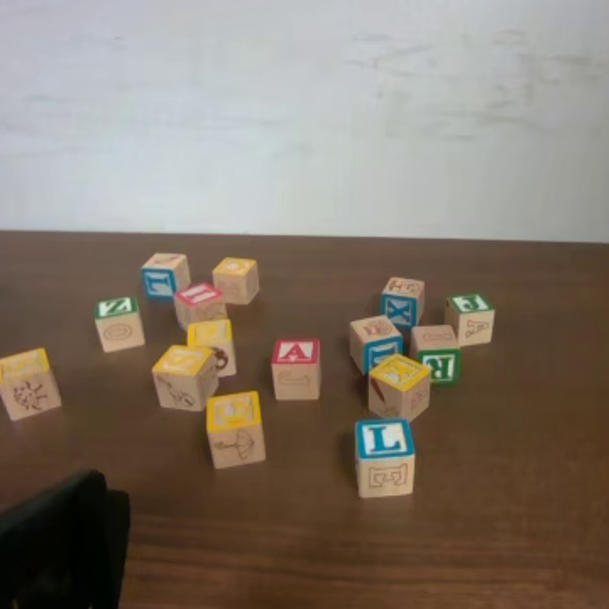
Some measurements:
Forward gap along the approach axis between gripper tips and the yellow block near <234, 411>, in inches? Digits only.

7.6

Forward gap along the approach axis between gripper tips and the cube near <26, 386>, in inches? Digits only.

8.9

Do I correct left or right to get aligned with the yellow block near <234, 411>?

left

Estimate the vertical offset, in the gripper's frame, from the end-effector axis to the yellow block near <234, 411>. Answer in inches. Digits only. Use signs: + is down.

4.8

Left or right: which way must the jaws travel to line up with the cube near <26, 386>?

left

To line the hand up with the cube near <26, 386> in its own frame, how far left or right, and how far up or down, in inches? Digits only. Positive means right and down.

(-9.2, 5.0)

